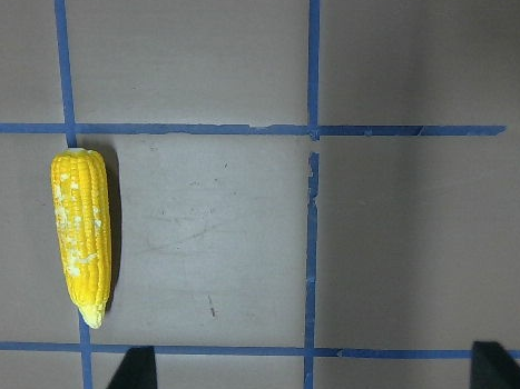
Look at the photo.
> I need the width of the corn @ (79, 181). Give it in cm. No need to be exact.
around 5 centimetres
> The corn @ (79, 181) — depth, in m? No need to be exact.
around 0.46 metres
